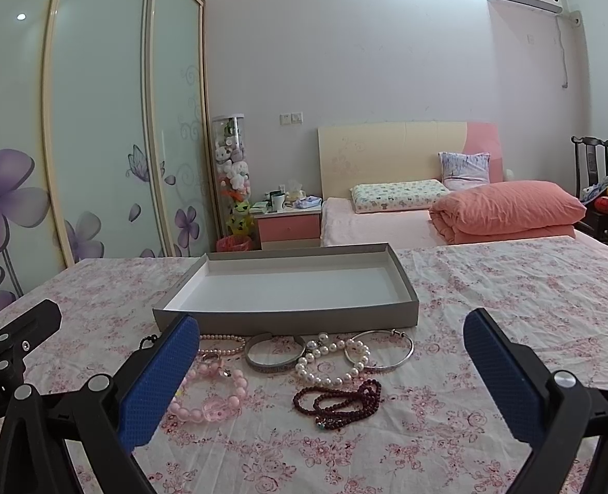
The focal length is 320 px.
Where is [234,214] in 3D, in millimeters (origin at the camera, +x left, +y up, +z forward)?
(523, 238, 2360)

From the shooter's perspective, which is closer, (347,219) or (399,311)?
(399,311)

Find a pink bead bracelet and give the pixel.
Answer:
[212, 396]

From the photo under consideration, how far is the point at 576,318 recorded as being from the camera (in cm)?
28.1

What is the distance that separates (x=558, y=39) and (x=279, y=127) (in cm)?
283.6

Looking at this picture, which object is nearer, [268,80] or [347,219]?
[347,219]

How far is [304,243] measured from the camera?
7.355 ft

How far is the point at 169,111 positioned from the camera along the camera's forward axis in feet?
5.821

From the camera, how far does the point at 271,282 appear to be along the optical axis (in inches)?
19.88

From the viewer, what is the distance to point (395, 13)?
196.4 centimetres

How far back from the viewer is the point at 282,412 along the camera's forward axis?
9.94 inches

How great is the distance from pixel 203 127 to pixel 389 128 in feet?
4.750

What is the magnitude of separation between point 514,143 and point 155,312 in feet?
9.418

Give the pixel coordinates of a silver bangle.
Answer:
(271, 354)

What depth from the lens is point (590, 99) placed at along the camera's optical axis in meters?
1.860

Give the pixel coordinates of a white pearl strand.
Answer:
(328,359)

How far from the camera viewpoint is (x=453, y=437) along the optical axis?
19.6 cm

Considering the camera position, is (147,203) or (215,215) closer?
(147,203)

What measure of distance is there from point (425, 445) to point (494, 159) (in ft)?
8.484

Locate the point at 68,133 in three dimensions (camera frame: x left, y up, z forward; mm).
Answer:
(962, 423, 961)

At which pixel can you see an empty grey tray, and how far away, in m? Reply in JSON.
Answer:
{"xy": [281, 318], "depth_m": 0.354}

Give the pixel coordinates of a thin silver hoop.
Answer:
(385, 349)
